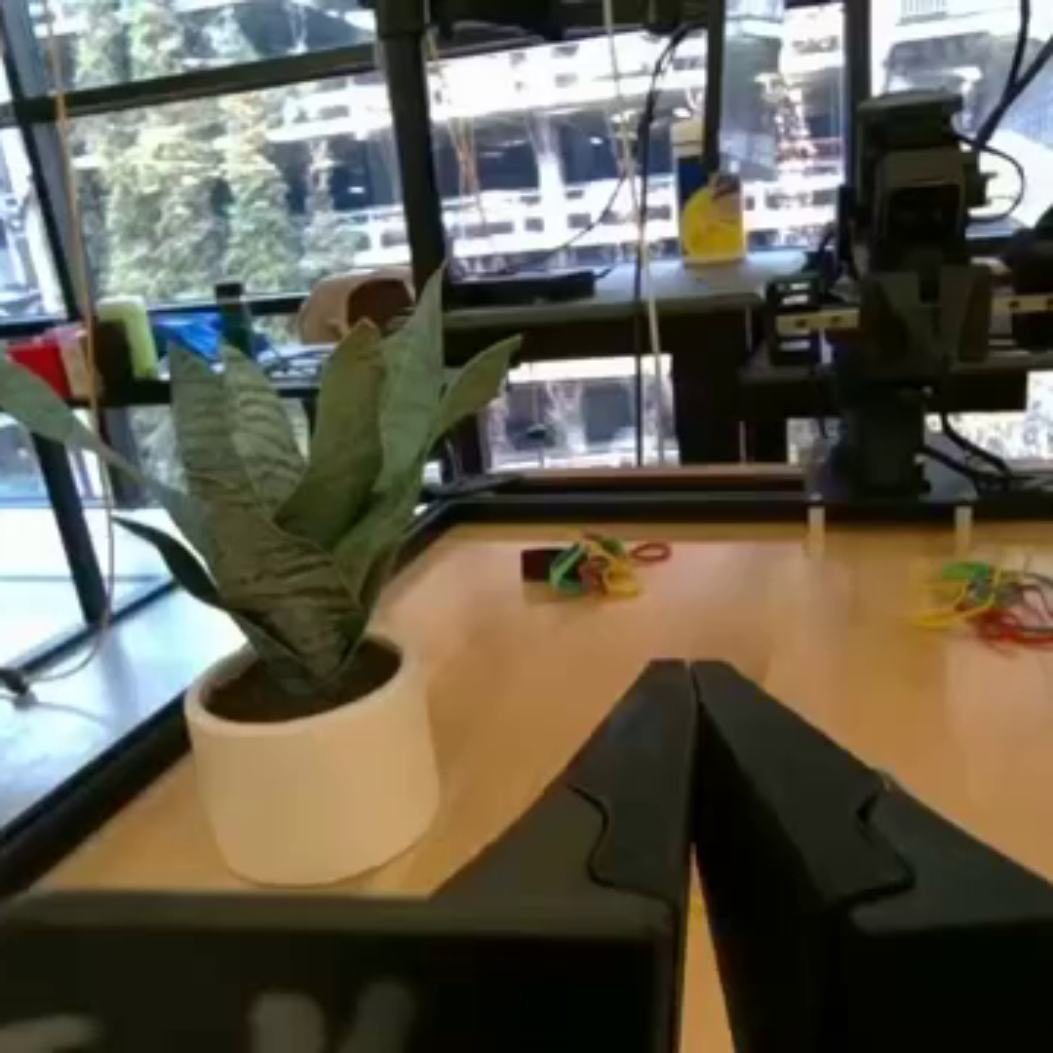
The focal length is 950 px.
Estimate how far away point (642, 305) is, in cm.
107.4
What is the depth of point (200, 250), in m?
3.487
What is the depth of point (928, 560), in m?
0.652
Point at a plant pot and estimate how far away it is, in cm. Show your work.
Pixel: (317, 785)
Opposite edges: (196, 778), (431, 747)
Span in the image = √((431 - 196)² + (778 - 747)²) = 237 px
Physical span ≈ 9.6 cm
Depth = focal length · physical span / span in the image = 950 · 9.6 / 237 = 38.5 cm
